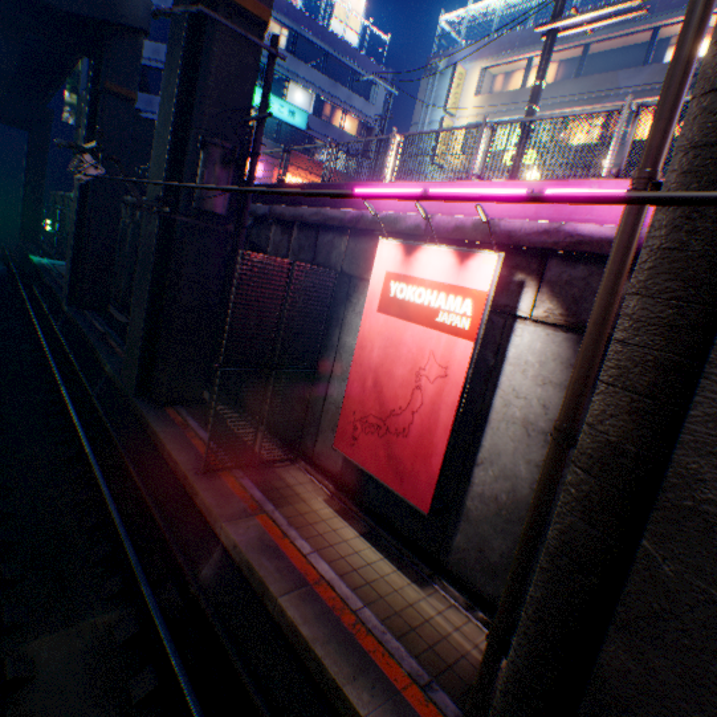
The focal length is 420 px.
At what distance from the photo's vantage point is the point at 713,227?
124 inches

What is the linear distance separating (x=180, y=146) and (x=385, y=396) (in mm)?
9146

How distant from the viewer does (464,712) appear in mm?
5187

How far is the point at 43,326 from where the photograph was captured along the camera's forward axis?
21257 millimetres

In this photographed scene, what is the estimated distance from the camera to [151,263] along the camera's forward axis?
12.0m

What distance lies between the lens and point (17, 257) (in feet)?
147

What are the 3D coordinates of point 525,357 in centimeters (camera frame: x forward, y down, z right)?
(660, -3, 260)

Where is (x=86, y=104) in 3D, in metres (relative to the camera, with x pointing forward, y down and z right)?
(20.95, -12.82, -13.64)

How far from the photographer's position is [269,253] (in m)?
12.4

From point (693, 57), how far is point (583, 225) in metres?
2.30

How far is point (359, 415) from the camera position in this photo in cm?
837

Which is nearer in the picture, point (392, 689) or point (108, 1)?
point (392, 689)

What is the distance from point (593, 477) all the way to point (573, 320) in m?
3.01

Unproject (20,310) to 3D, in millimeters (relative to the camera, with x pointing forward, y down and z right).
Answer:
(23652, -2704, -18866)

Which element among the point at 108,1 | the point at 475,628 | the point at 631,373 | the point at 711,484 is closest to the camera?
the point at 711,484

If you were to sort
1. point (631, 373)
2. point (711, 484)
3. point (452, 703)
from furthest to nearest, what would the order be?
point (452, 703)
point (631, 373)
point (711, 484)

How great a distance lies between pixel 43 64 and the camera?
3274cm

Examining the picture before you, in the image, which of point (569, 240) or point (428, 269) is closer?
point (569, 240)

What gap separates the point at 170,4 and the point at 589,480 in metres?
33.6

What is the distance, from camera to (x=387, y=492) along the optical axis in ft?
28.4

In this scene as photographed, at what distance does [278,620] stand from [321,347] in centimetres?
565

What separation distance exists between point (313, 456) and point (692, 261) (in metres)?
8.78

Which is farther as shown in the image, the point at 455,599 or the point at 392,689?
the point at 455,599
